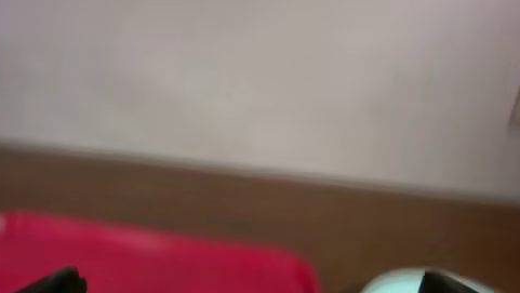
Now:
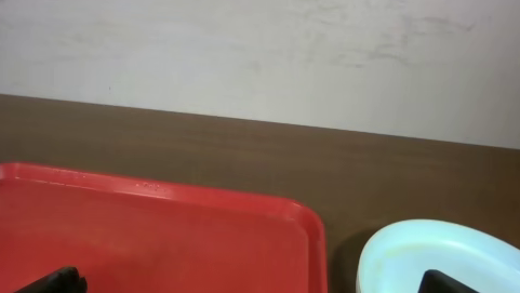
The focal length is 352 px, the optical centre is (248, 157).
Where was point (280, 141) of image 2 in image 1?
[276, 189]
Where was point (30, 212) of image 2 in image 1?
[30, 261]
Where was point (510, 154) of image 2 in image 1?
[501, 202]
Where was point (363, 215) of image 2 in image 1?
[358, 265]
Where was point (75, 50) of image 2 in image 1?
[81, 100]
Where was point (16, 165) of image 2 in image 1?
[18, 215]
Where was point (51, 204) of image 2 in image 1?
[50, 253]
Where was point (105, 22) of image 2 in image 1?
[111, 75]
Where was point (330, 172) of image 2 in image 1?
[325, 221]
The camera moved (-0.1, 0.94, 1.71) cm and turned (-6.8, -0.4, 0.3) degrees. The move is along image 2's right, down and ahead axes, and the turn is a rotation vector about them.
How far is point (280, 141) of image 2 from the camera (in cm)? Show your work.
In image 1: (276, 189)
Lens distortion: small
Corrected for the turn = (276, 189) rotated by (6.8, 0.4, -0.3) degrees = (278, 147)
Shift in y = 147 - 141 = 6 px, too small to triangulate
Depth by eye ~ 56.8 cm
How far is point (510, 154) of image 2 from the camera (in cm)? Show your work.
In image 1: (501, 202)
Lens distortion: small
Corrected for the turn = (501, 202) rotated by (6.8, 0.4, -0.3) degrees = (503, 159)
Shift in x = 503 - 510 = -7 px, too small to triangulate
Depth by eye ~ 57.7 cm
